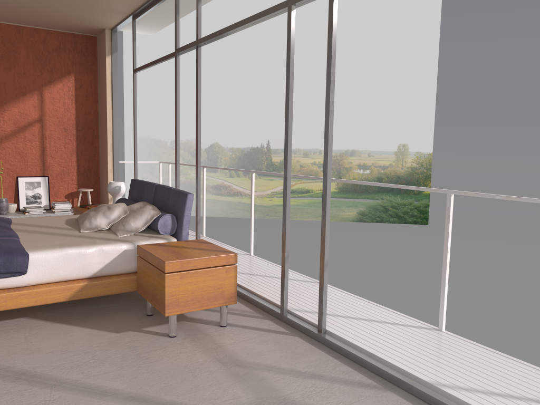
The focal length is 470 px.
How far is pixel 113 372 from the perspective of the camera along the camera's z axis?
9.15ft

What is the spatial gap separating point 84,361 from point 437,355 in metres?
2.21

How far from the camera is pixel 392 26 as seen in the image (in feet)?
74.8

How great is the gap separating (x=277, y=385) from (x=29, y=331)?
1.90 metres

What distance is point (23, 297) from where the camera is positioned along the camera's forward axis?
10.9 ft

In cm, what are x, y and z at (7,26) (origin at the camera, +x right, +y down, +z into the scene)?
(-400, -268, 711)

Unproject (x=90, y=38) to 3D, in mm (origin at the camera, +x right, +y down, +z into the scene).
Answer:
(-2973, -2727, 7765)

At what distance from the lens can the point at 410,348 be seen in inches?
119

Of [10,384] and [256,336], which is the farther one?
[256,336]

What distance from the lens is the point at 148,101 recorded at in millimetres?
24647

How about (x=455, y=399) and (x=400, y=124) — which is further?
(x=400, y=124)

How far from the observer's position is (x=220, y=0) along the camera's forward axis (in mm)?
23637

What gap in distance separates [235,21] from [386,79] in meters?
8.14

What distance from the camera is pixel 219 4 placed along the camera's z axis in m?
23.7

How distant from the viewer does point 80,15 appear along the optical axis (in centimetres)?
660

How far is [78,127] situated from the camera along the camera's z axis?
7.81 meters

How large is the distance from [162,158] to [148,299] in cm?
2215

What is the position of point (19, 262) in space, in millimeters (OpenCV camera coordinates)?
(-1766, 425, 3294)

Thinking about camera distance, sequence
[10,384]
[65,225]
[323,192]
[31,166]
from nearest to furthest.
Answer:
[10,384] → [323,192] → [65,225] → [31,166]

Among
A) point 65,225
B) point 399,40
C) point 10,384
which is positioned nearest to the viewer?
point 10,384

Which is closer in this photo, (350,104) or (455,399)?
(455,399)

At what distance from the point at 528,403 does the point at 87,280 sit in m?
3.01

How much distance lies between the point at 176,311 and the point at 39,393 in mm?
978
